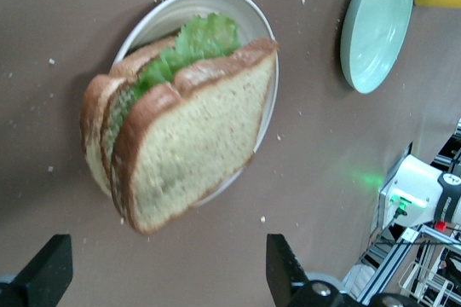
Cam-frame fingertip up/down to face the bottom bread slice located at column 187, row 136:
up
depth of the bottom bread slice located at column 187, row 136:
20 centimeters
